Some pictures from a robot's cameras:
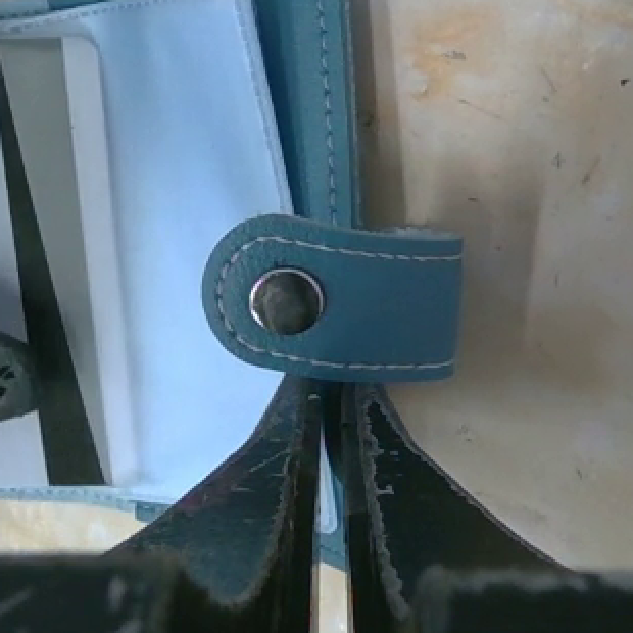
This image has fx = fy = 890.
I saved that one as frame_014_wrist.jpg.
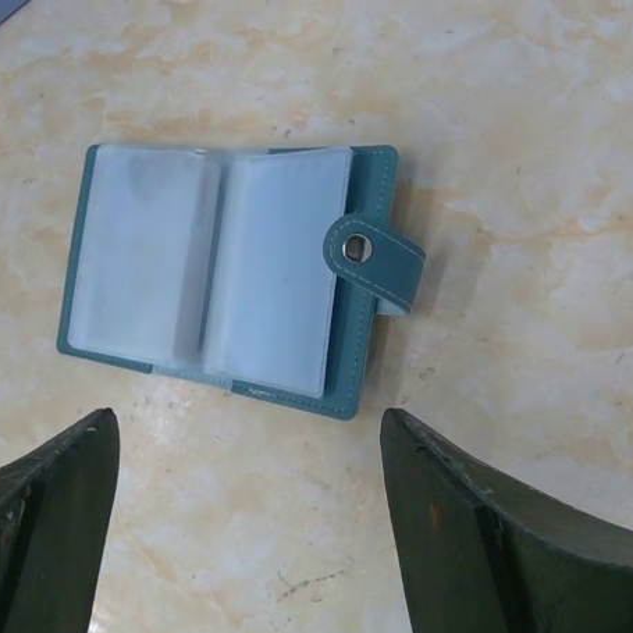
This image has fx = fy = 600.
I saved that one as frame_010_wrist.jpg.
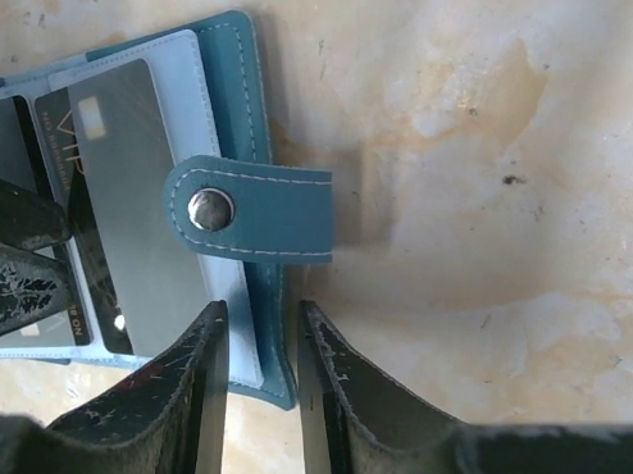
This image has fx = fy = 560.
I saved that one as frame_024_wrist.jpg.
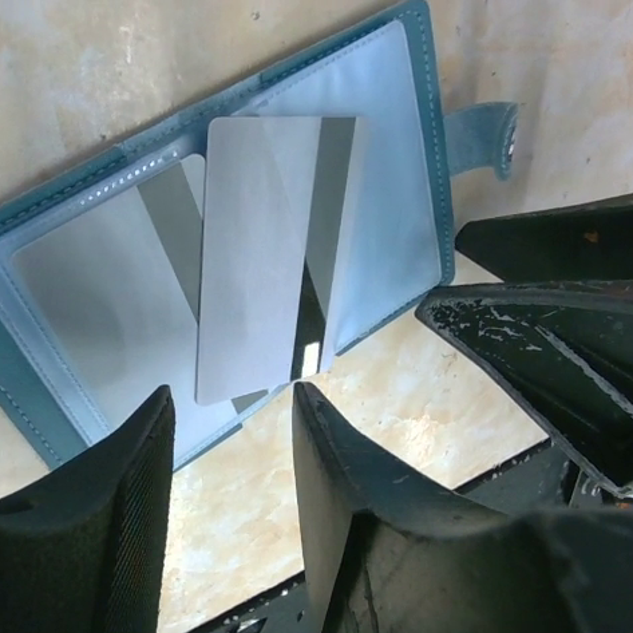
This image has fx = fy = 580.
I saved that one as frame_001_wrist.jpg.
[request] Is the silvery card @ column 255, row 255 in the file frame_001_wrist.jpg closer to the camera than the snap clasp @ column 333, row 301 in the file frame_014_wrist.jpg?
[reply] No.
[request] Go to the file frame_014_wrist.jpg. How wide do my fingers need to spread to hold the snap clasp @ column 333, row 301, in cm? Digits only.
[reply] 2.1
